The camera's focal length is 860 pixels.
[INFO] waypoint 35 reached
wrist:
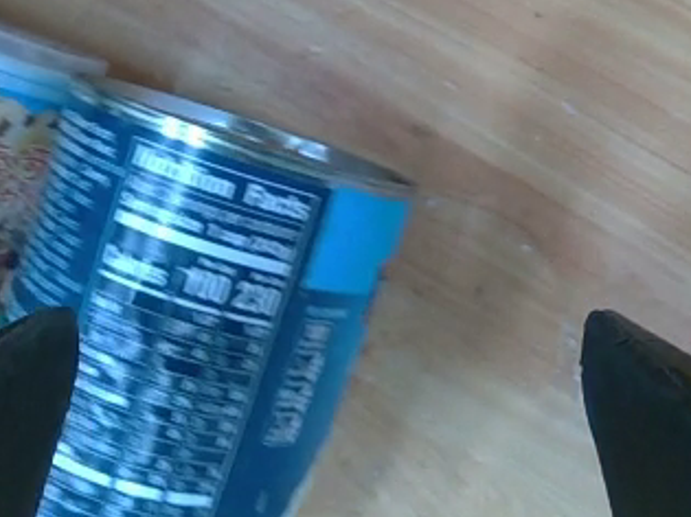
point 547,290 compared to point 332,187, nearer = point 332,187
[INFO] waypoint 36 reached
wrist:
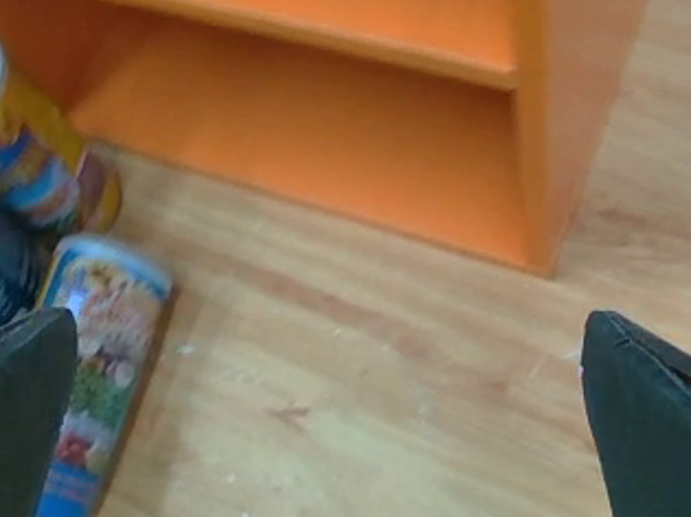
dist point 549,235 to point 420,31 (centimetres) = 14.8
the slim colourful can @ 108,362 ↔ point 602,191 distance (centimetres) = 28.2
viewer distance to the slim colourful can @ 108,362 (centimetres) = 44.6
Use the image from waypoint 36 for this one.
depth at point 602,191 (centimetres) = 47.2
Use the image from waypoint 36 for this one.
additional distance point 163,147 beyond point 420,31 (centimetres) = 22.7
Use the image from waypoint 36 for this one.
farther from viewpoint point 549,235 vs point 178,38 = point 178,38
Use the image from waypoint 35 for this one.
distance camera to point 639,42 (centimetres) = 22.9
